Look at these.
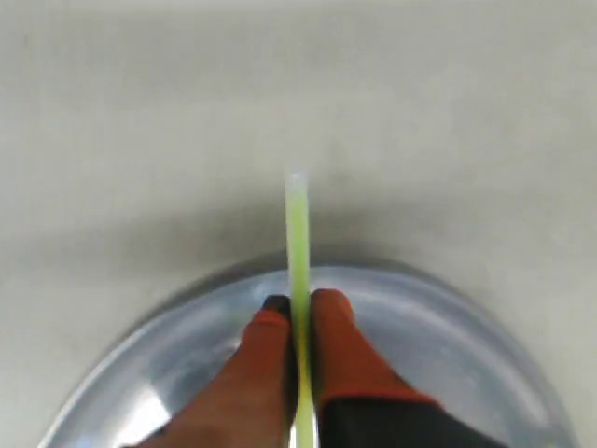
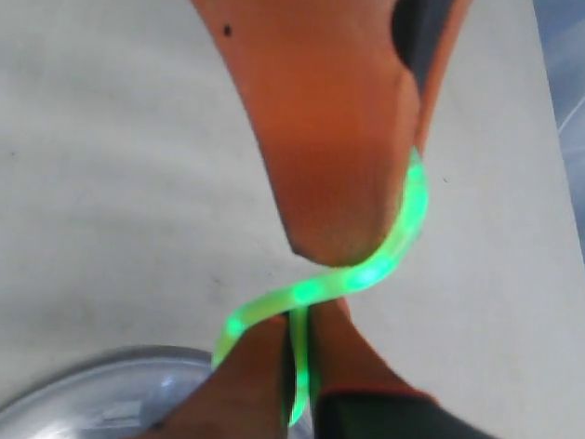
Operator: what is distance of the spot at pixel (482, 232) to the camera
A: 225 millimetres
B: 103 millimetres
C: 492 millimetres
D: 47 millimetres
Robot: C
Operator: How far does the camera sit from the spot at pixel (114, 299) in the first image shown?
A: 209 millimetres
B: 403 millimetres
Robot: A
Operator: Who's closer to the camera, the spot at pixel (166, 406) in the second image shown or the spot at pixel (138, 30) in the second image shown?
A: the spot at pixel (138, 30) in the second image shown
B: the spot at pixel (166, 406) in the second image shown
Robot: B
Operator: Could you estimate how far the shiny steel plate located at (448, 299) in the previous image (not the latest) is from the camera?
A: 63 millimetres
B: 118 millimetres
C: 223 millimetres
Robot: C
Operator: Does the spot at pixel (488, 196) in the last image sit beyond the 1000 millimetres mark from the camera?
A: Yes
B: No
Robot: B
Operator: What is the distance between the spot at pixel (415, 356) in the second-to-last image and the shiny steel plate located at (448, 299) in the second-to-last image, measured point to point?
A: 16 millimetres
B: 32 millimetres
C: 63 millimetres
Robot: B
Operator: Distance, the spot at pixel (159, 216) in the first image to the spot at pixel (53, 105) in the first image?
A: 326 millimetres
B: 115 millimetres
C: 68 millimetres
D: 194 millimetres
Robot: C
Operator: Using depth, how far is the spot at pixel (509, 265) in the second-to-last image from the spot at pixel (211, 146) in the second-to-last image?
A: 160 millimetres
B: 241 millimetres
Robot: A
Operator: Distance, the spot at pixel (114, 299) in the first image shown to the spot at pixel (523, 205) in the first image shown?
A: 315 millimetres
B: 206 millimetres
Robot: B
